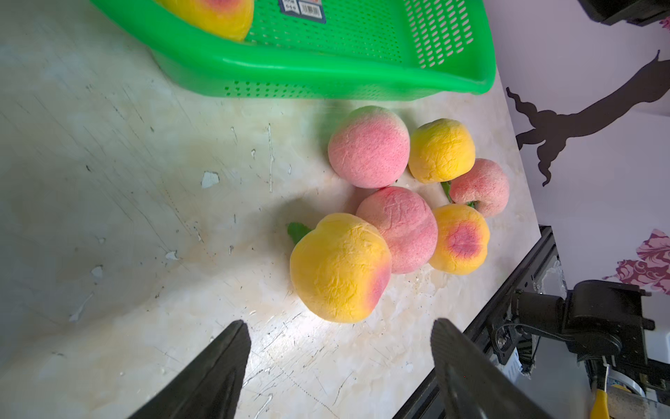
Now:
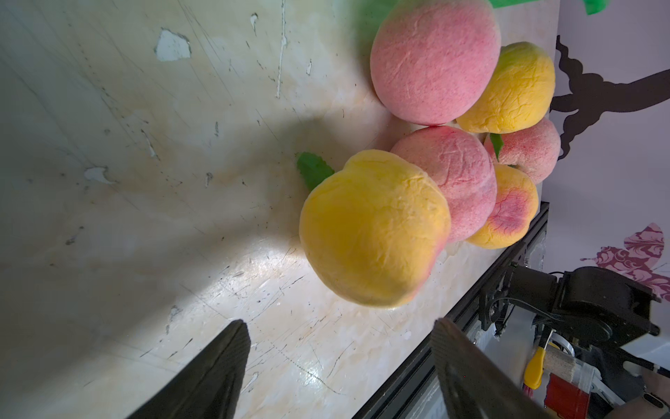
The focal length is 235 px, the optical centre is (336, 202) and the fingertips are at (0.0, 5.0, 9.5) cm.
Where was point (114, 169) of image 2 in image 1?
[180, 251]
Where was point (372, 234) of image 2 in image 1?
[327, 267]
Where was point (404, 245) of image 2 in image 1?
[347, 270]
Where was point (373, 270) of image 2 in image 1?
[331, 289]
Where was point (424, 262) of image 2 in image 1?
[365, 280]
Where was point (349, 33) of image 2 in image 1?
[314, 142]
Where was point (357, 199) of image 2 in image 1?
[317, 246]
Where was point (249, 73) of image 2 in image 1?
[252, 182]
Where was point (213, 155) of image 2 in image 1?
[233, 234]
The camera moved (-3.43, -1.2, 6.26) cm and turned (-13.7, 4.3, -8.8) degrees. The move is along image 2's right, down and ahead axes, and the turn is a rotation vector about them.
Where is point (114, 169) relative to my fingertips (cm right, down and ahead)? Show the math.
Match in image 1: (180, 251)
Lens distortion: small
Corrected for the turn = (180, 251) rotated by (13.7, -4.3, 8.8) degrees = (153, 169)
Shift in x = 153 - 114 = 39 px
Pixels from centre = 153 - 336 = -183 px
Depth = (focal length × move right - pixels from centre × move ahead) / shift = (235 × (-3.43) - (-183) × 6.26) / 39 = (-806.05 - (-1145.58)) / 39 = 339.53 / 39 = 8.7 cm
Right of the camera ≈ -8.3 cm
Down from the camera ≈ -1.1 cm
From the fingertips = (right, down, depth) - fingertips = (-8.3, -1.1, 8.7) - (0.0, 5.0, 9.5) = (-8.3, -6.1, -0.8) cm
Between the fingers? no
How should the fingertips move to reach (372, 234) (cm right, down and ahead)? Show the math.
Match in image 1: (327, 267)
Lens distortion: small
Corrected for the turn = (327, 267) rotated by (13.7, -4.3, 8.8) degrees = (305, 206)
Shift in x = 305 - 372 = -67 px
Pixels from centre = 305 - 336 = -31 px
Depth = (focal length × move right - pixels from centre × move ahead) / shift = (235 × (-3.43) - (-31) × 6.26) / (-67) = (-806.05 - (-194.06)) / (-67) = -611.99 / (-67) = 9.1 cm
Right of the camera = (x - centre x) × depth / focal length = (372 - 336) × 9.1 / 235 = 1.4 cm
Down from the camera = (y - centre y) × depth / focal length = (234 - 202) × 9.1 / 235 = 1.2 cm
From the fingertips = (right, down, depth) - fingertips = (1.4, 1.2, 9.1) - (0.0, 5.0, 9.5) = (1.4, -3.8, -0.4) cm
Between the fingers? no
